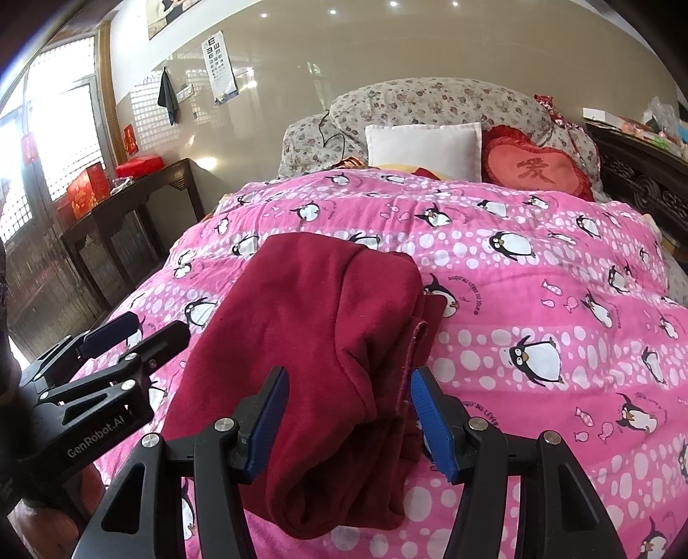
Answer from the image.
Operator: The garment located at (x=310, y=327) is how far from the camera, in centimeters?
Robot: 19.1
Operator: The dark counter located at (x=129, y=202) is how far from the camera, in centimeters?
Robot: 113.4
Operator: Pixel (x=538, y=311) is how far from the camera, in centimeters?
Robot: 20.6
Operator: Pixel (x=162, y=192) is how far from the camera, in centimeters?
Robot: 164.2
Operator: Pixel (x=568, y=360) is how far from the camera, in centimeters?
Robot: 16.8
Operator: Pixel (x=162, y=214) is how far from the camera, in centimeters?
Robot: 181.0
